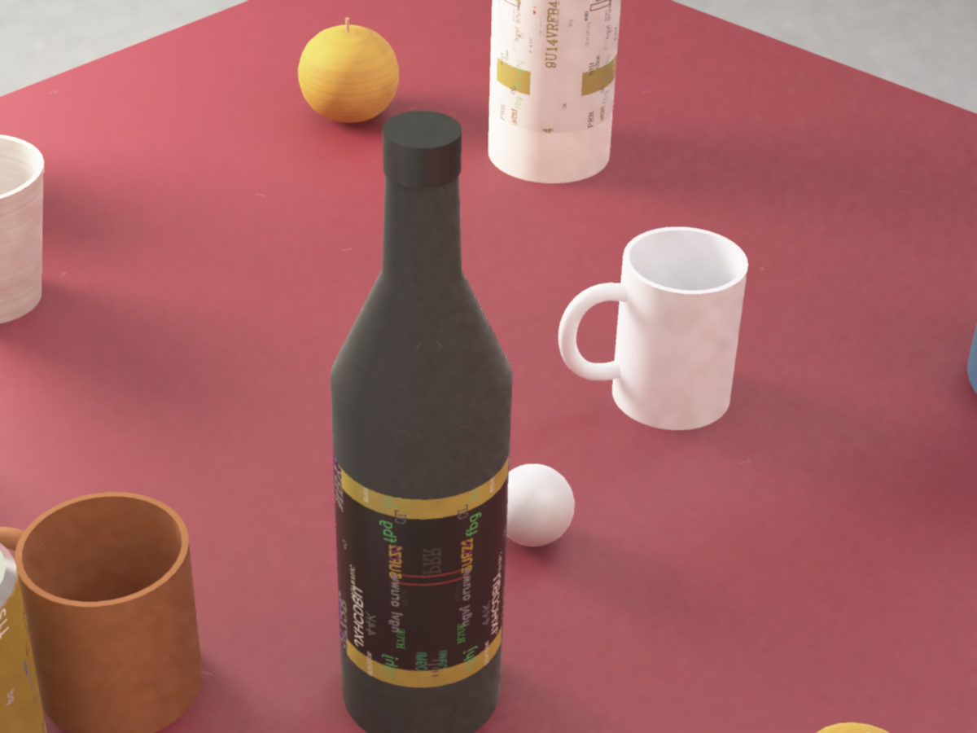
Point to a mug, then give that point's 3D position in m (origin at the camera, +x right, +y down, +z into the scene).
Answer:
[668,327], at (0.100, -0.021, 0.958)

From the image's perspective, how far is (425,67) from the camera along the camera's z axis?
1.369 meters

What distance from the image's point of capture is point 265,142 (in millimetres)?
1264

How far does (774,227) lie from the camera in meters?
1.184

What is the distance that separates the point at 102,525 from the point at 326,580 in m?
0.127

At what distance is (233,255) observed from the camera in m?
1.139

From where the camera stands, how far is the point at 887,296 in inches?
43.99

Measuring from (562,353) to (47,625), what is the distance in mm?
348

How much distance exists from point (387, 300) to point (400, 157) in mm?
65

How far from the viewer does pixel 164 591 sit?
76.5cm

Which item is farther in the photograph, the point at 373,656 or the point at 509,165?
the point at 509,165

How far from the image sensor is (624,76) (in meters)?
1.365

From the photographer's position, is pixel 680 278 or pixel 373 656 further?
pixel 680 278

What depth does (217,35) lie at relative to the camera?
1.407 metres

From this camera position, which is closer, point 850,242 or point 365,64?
point 850,242

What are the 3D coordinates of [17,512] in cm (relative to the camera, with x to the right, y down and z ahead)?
(-25.2, 7.8, 92.7)

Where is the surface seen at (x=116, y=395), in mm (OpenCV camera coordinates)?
(-217, 17, 1013)

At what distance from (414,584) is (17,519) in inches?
11.24
